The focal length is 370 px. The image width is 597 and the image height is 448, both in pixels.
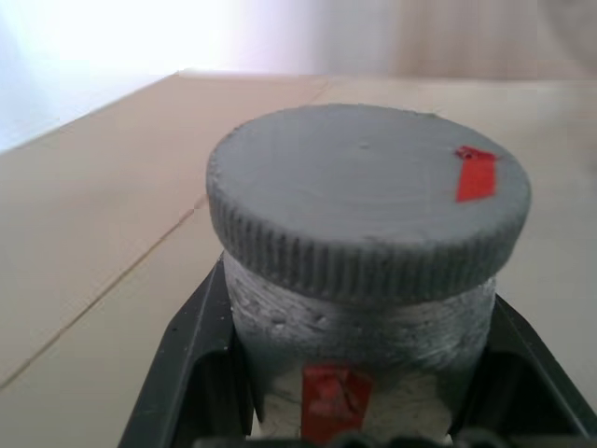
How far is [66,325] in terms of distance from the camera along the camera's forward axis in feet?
0.836

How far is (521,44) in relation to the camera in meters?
0.864

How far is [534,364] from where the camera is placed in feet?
0.191

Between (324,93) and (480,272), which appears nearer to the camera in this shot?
(480,272)

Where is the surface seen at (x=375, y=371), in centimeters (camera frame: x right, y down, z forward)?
(1.2, 2.2, 5.6)

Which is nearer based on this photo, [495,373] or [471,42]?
[495,373]

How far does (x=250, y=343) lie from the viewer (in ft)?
0.200

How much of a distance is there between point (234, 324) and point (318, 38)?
96.8cm

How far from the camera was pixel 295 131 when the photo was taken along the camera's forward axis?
64 millimetres

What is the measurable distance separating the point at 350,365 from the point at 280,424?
2.2 centimetres

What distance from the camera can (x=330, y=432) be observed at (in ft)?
0.203

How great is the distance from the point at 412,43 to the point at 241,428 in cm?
100.1

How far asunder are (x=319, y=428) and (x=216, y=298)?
29 millimetres

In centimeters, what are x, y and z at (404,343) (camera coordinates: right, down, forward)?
(1.6, 1.7, 5.4)

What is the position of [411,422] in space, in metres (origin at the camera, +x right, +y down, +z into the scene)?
(0.019, 0.034, 0.062)

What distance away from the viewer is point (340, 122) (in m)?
0.067

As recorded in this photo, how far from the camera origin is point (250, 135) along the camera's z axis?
0.063 meters

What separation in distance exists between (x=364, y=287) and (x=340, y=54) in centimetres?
97.1

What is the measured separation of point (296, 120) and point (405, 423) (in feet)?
0.184

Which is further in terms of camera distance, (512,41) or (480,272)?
(512,41)

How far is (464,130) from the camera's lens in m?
0.066
